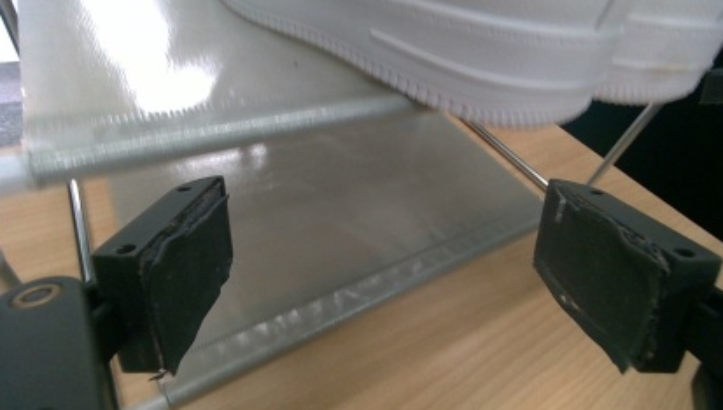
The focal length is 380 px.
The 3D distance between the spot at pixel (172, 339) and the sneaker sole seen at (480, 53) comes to 5.3 inches.
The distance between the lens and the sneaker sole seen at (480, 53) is 5.6 inches.
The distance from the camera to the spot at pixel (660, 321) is 2.7 inches.
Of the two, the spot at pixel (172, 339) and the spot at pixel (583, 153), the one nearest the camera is the spot at pixel (172, 339).
